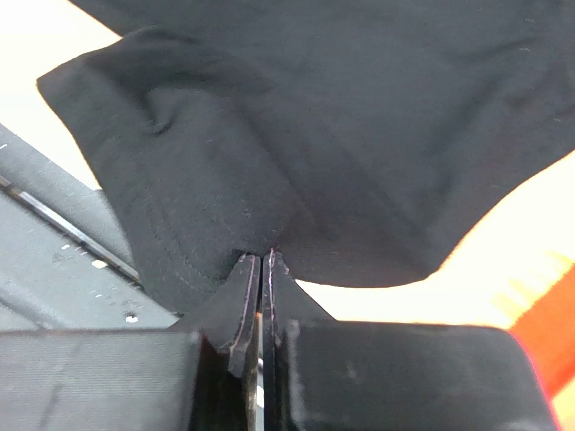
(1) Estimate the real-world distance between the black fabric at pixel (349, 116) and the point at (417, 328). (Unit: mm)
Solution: 242
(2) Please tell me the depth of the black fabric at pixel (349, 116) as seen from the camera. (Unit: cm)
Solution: 26.2
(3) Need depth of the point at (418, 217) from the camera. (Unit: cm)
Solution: 27.5
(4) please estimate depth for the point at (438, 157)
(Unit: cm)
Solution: 27.0
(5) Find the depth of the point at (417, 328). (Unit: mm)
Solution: 35
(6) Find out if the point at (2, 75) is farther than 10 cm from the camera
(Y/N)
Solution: Y
